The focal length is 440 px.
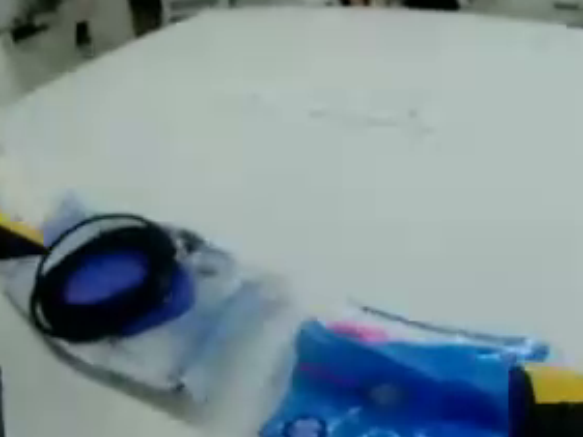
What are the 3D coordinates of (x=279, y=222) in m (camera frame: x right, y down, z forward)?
(-0.010, 0.003, 0.344)

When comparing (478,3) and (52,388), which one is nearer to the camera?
(52,388)

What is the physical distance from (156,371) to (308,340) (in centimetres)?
9.1

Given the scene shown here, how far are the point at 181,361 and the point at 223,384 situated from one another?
0.026 m

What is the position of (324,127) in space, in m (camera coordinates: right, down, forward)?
(0.037, -0.098, 0.468)

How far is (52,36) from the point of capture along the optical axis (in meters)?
4.456

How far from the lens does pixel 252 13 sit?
1.087m

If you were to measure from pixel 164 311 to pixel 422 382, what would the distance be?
15.9 centimetres

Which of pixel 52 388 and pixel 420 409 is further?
pixel 52 388

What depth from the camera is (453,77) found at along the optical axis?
1.828 ft

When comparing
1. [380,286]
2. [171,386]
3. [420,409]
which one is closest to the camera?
[420,409]

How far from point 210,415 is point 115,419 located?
0.055m

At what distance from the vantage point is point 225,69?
679mm

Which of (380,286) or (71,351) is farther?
(380,286)

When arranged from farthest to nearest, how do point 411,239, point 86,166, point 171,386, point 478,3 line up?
point 478,3, point 86,166, point 411,239, point 171,386

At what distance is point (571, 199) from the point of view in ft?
1.055

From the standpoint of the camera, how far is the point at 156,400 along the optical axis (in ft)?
0.730

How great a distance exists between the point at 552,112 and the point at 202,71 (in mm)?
534

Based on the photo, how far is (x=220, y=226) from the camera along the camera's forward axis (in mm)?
347

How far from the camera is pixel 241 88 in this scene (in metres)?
0.600

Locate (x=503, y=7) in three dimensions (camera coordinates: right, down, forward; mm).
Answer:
(1446, -1361, 2444)

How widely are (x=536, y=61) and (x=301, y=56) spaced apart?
396mm

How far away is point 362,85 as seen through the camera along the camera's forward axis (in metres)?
0.558
